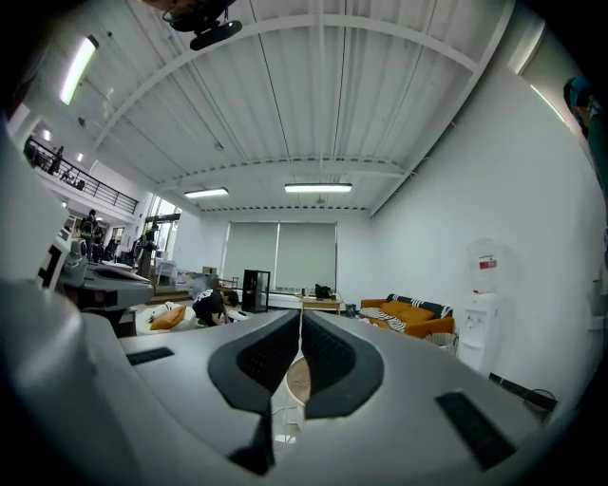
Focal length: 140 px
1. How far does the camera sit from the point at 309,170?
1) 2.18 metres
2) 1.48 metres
1) 2.18 metres
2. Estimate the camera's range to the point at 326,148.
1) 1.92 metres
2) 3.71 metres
1) 1.92 metres
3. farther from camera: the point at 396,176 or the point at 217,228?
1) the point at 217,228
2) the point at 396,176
1) the point at 217,228
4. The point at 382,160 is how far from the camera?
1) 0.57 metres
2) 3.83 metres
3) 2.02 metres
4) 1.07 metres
3) 2.02 metres
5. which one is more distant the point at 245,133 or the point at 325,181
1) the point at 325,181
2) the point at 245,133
1) the point at 325,181
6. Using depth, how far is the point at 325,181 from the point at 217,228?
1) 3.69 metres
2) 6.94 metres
1) 3.69 metres
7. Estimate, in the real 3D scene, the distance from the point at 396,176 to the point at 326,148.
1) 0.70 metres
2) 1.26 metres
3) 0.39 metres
2) 1.26 metres
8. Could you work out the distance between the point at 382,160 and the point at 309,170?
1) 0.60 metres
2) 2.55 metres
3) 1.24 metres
3) 1.24 metres
